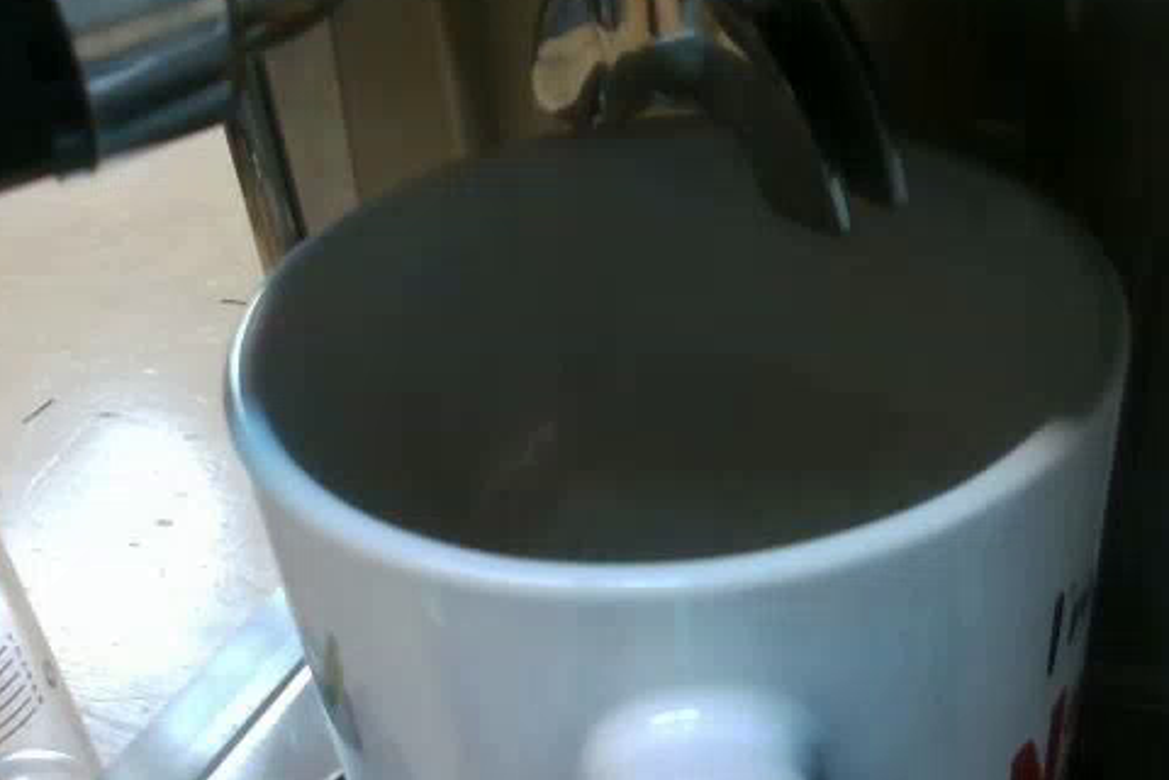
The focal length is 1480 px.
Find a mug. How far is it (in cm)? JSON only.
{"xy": [683, 510], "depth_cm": 17.7}
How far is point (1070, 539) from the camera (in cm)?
13.1
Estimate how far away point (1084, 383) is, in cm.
13.3
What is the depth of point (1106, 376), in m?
0.131
